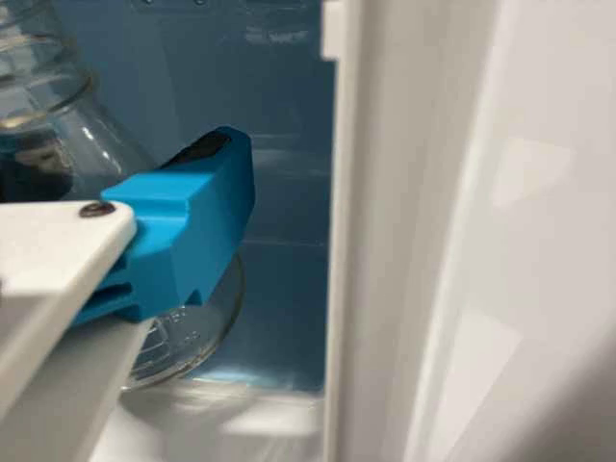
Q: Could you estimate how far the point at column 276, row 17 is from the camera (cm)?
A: Approximately 23.8 cm.
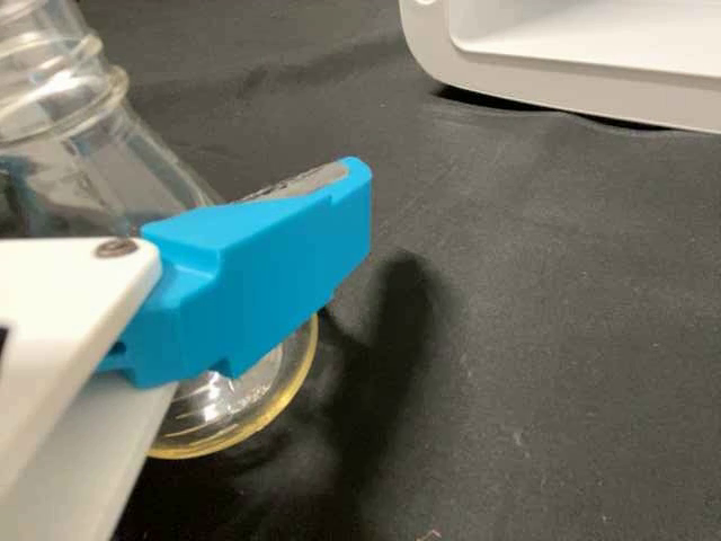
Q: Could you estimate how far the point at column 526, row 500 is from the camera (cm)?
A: Approximately 13.7 cm.
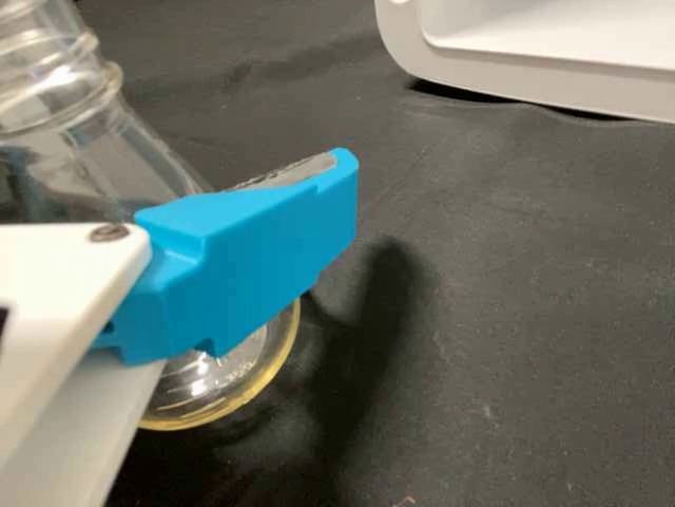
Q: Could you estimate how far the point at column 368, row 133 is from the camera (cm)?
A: Approximately 27.8 cm.
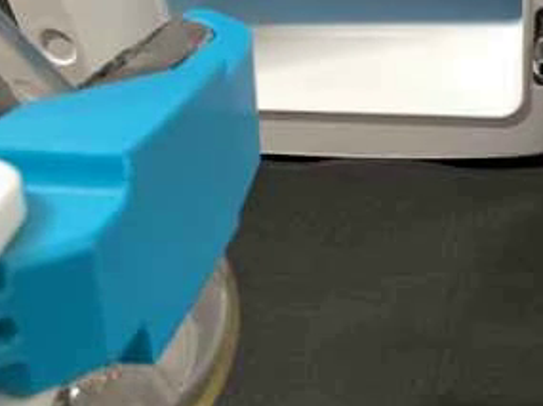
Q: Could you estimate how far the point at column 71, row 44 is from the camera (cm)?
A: Approximately 42.5 cm.
